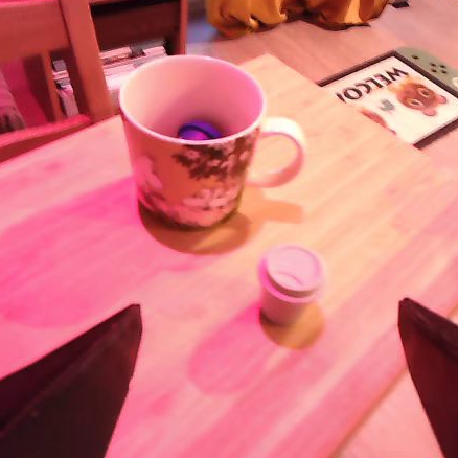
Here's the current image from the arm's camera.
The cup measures 3.7 inches across.
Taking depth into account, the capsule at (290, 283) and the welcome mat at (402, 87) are 66.3 inches apart.
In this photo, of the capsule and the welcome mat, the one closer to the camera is the capsule.
